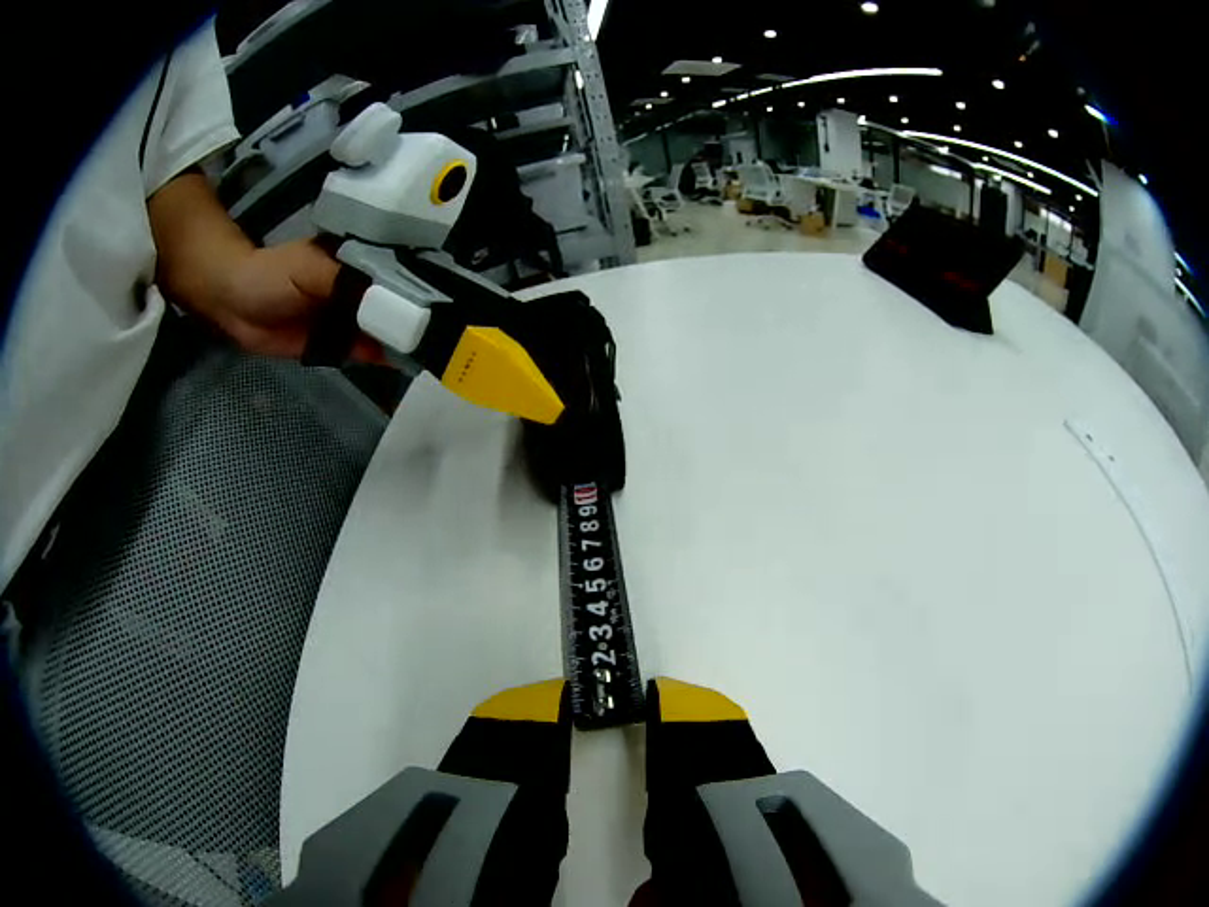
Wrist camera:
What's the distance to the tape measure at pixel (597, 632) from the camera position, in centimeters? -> roughly 12.3 cm
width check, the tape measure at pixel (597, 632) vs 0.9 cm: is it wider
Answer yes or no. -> yes
